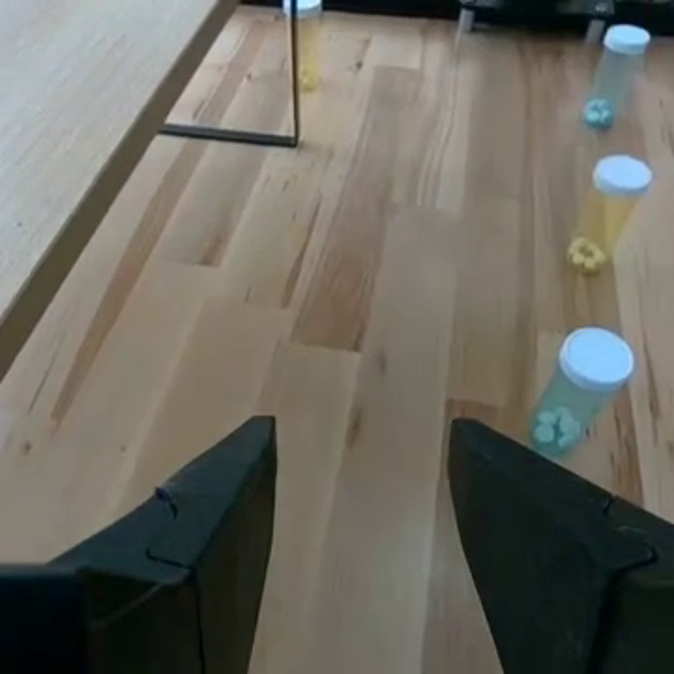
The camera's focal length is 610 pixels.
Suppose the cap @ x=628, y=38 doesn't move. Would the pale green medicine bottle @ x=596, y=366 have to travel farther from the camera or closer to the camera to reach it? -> farther
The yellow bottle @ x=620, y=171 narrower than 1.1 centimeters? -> No.
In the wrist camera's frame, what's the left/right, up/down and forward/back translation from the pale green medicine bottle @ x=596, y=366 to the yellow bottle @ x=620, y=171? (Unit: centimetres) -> 4.6 right / 9.5 up / 7.2 forward
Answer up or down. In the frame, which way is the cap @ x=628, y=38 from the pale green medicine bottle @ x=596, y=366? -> up
